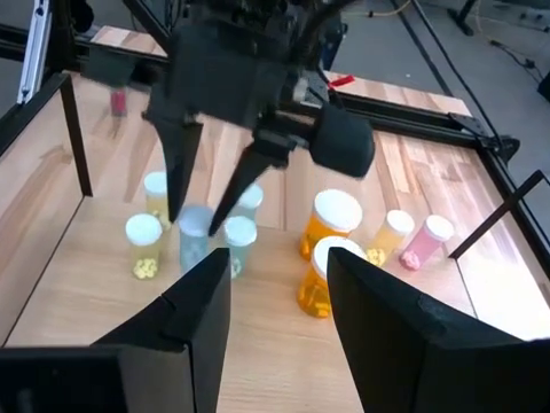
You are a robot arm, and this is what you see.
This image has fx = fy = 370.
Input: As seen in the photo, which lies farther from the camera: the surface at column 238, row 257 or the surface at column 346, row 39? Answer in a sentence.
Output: The farther one is the surface at column 346, row 39.
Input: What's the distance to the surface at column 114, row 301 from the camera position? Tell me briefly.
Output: 0.300 meters.
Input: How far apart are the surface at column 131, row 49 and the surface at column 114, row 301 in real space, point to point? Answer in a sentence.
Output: I'd say 0.513 meters.
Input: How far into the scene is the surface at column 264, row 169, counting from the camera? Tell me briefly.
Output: Approximately 0.231 meters.
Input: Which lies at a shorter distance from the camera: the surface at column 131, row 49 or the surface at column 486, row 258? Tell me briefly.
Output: Looks like the surface at column 486, row 258.
